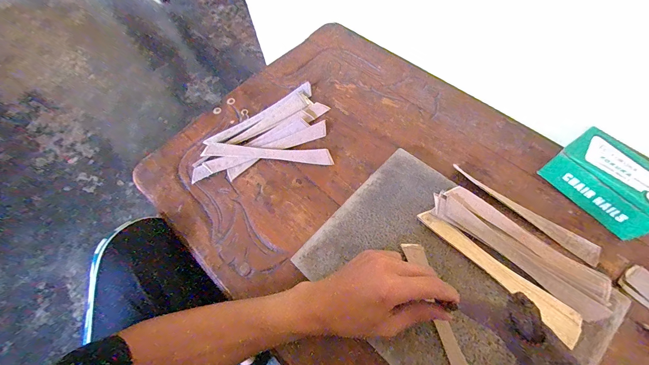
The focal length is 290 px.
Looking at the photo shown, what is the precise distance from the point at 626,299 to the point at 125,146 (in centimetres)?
123.3

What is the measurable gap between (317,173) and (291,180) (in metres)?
0.04

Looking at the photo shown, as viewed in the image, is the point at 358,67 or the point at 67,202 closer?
the point at 358,67

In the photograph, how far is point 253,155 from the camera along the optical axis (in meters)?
0.43

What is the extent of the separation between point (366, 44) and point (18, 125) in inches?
48.48

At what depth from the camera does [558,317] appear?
29.9 centimetres

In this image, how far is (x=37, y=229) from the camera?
0.85 m

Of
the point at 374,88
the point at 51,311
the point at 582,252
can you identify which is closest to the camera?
the point at 582,252

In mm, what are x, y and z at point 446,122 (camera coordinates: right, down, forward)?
(185, -92, 447)

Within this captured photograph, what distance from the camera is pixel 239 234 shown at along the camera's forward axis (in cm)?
39.0

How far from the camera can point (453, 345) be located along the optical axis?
29.9 centimetres

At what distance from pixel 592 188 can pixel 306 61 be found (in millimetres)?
449

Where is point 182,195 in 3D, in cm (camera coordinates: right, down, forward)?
(-20.1, 1.8, 41.7)

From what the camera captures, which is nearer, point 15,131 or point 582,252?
point 582,252

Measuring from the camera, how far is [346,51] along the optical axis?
0.54m

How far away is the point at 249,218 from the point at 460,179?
0.947ft

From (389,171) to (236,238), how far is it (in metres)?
0.22

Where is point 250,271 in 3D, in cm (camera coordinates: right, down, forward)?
(-9.2, 11.1, 36.7)

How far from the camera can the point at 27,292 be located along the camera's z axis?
0.76m

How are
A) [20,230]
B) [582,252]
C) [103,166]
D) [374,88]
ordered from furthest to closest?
[103,166]
[20,230]
[374,88]
[582,252]

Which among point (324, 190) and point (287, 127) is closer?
point (324, 190)

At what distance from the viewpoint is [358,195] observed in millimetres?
381

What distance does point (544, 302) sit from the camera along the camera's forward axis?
1.006ft
